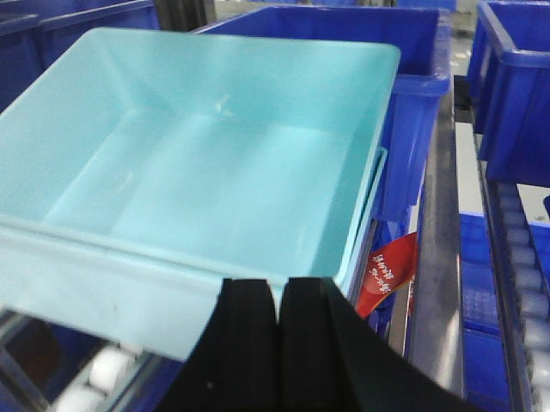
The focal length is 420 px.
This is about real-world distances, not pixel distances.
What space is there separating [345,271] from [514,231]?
0.371 m

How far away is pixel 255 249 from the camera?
0.350 metres

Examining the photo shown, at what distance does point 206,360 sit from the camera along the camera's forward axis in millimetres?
84

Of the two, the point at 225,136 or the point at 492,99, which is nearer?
the point at 225,136

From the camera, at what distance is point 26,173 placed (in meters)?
0.375

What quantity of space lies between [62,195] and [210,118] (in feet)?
0.544

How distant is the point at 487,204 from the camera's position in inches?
21.56

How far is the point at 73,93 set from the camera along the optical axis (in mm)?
419

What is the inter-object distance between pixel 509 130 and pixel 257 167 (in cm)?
32.5

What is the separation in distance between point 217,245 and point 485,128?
0.436m

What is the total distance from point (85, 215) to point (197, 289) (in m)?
0.200

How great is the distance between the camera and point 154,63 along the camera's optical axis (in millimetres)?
449

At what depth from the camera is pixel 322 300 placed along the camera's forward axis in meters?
0.099

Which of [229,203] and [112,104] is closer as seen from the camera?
[229,203]

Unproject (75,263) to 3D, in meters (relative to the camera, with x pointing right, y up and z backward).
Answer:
(-0.125, -0.044, -0.268)

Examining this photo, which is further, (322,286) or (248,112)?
(248,112)

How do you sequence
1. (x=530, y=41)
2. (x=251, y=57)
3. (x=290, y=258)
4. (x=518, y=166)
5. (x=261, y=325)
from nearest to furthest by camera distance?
(x=261, y=325) < (x=290, y=258) < (x=251, y=57) < (x=518, y=166) < (x=530, y=41)

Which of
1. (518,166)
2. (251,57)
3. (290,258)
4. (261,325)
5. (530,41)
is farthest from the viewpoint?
(530,41)

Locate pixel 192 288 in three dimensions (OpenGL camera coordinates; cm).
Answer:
(-4.7, -5.5, -24.3)

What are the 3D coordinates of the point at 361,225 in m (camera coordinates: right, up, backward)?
(0.052, -0.020, -0.257)

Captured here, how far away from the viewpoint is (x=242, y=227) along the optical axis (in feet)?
1.199

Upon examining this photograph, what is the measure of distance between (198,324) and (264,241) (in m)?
0.104

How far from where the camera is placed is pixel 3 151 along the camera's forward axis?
0.355 meters
